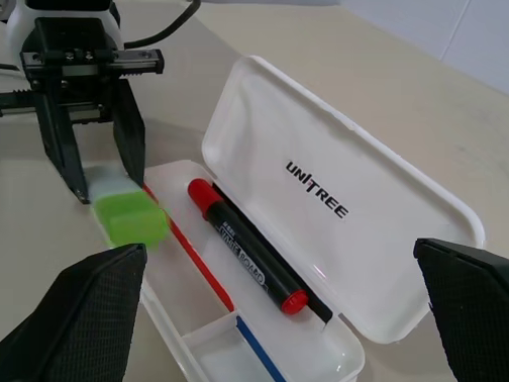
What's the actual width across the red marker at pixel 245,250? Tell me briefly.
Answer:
18mm
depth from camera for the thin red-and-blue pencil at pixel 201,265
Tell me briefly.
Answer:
Looks like 254mm.
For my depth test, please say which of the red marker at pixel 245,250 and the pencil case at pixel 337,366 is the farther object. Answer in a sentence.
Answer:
The red marker is more distant.
